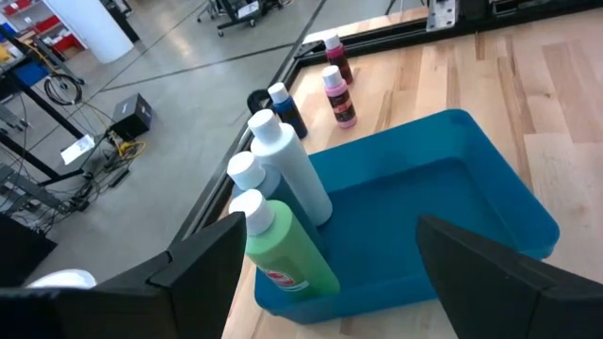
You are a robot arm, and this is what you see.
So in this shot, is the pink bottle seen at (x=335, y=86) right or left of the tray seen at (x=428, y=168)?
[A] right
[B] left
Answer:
B
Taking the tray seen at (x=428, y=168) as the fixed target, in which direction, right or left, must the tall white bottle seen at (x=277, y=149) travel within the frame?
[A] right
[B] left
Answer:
A
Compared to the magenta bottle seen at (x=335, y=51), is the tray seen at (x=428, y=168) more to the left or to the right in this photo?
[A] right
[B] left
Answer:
A
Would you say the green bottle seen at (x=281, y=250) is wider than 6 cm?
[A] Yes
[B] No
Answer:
B
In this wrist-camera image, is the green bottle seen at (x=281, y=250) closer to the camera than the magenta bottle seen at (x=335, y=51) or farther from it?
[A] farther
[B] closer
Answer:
B
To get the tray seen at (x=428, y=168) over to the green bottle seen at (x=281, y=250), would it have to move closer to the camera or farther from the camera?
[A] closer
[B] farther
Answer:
A
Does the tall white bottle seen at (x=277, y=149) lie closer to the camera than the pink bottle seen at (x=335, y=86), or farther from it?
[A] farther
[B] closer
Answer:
B
